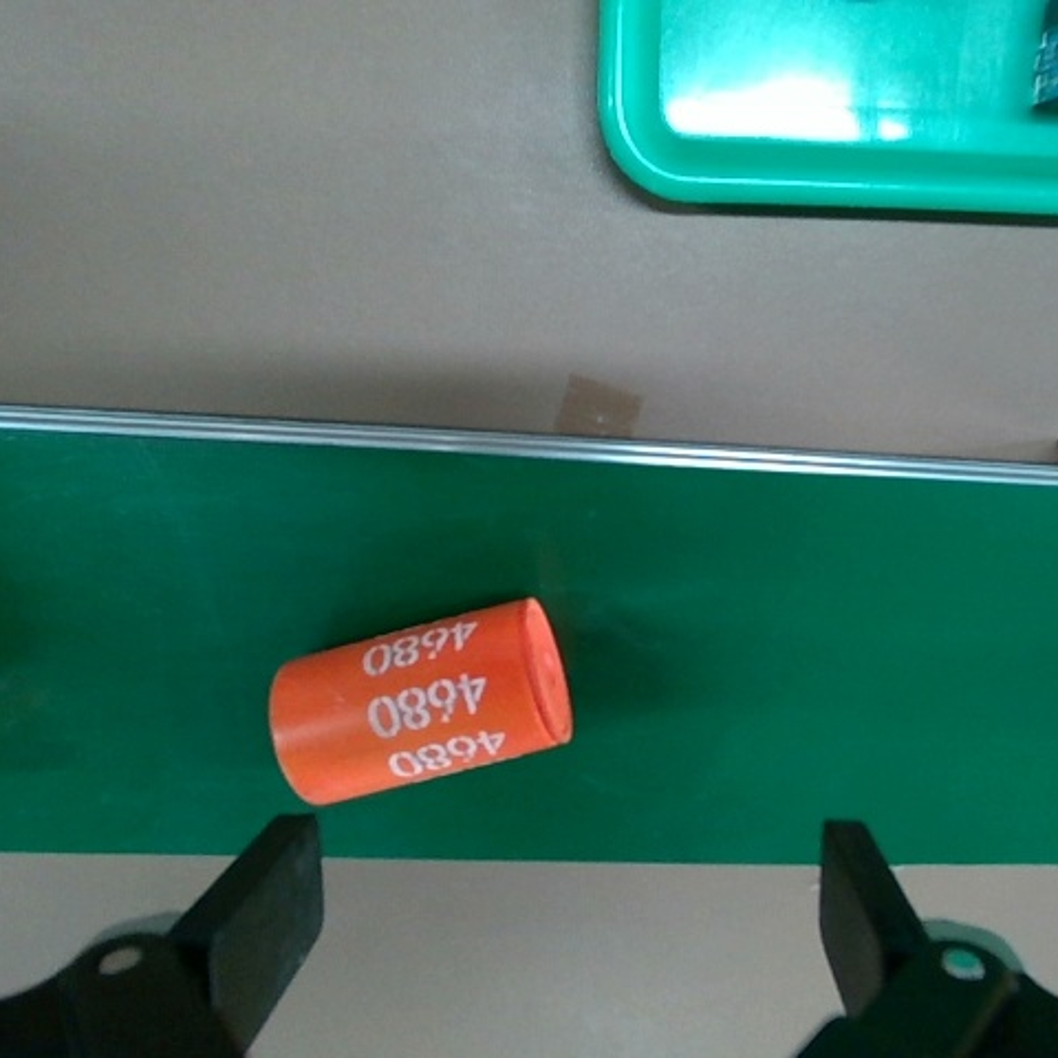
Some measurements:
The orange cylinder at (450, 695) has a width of 4.5 centimetres.
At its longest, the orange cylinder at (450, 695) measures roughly 8.6 centimetres.
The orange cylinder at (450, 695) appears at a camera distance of 24.3 centimetres.
